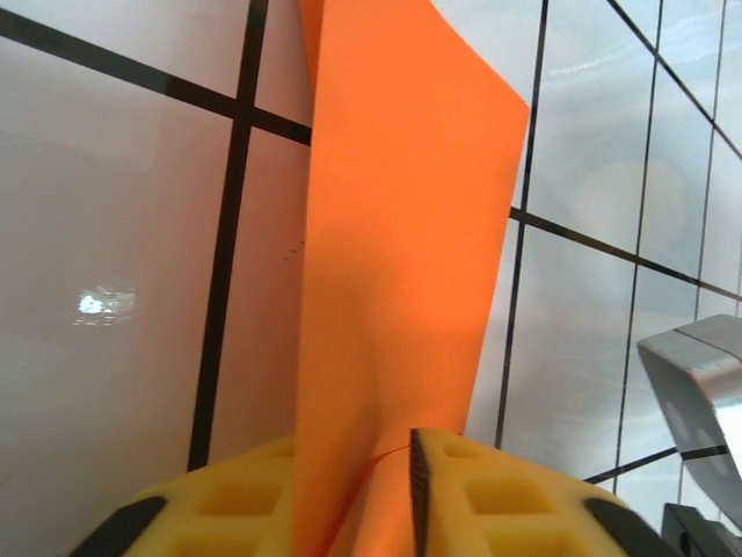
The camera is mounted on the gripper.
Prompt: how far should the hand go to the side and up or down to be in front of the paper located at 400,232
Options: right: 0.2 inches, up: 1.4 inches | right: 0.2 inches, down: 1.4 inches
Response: right: 0.2 inches, up: 1.4 inches

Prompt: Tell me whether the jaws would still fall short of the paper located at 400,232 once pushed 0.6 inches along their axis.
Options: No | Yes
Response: Yes

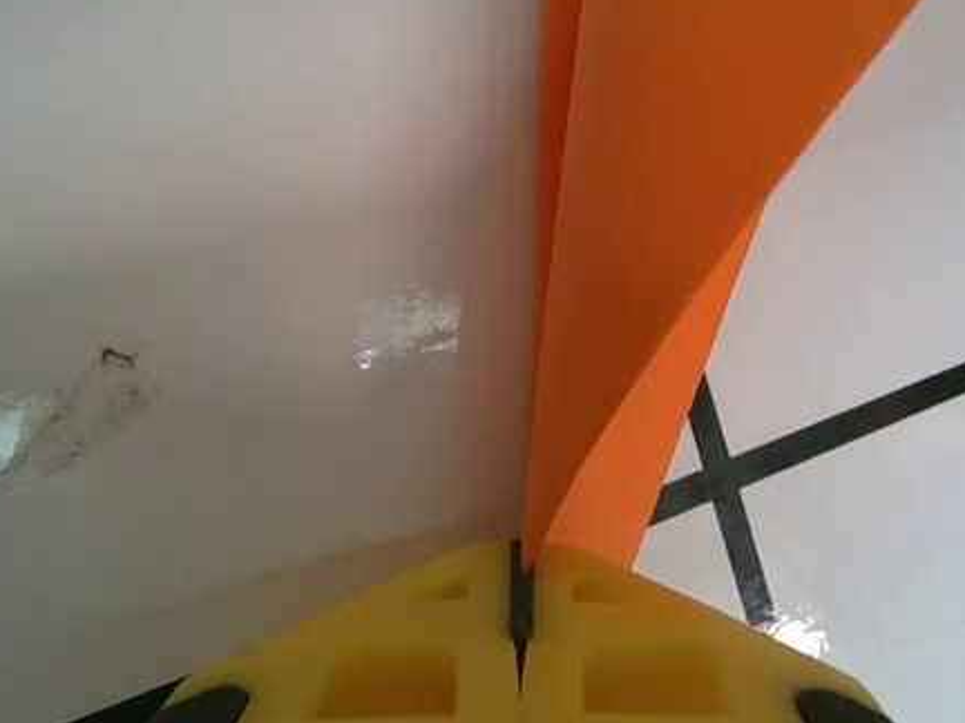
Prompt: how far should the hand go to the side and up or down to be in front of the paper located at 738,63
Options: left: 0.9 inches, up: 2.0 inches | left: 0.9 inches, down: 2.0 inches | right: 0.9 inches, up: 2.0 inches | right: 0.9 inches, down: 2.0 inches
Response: right: 0.9 inches, up: 2.0 inches

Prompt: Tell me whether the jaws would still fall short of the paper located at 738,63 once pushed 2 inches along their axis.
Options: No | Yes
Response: No

